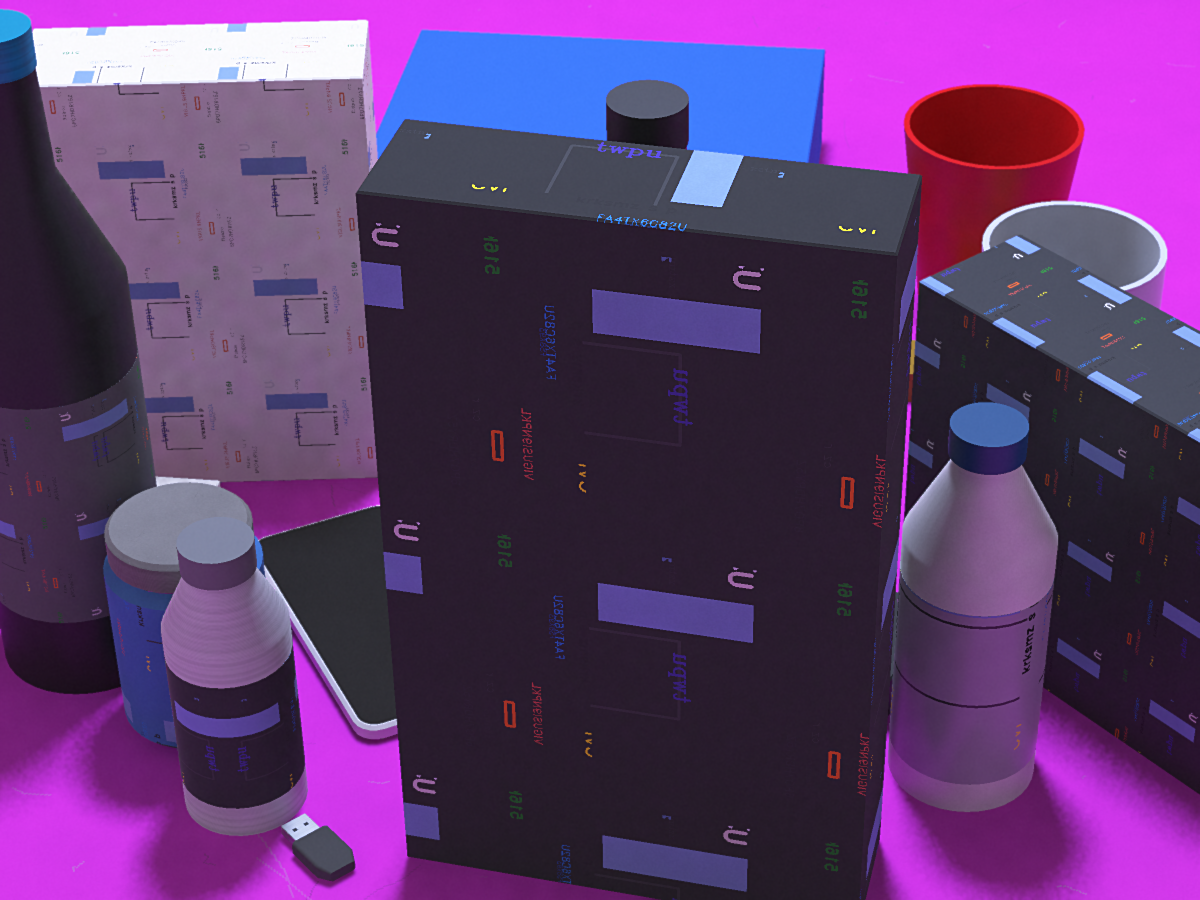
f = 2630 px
Prompt: Which of the USB stick seen at (319, 848) and the point at (527, 388) is at the greater distance from the camera?
Response: Probably the USB stick seen at (319, 848).

Prompt: Find how much deeper the point at (122, 522) is than the box seen at (639, 505) in this image. A rough figure will do.
Response: 151 mm behind.

Prompt: depth from camera for the bottle seen at (972, 621)
A rough figure will do.
Response: Looks like 1019 mm.

Prompt: Determine whether the point at (397, 770) is located at a distance greater than 700 mm from the camera.
Response: yes

Prompt: Depth comparison between the point at (415, 637) and the point at (1182, 191): which is farther?
Response: The point at (1182, 191) is the farther one.

Prompt: which one closer to camera, the point at (513, 49) or the point at (473, 168)?
Response: That's the point at (473, 168).

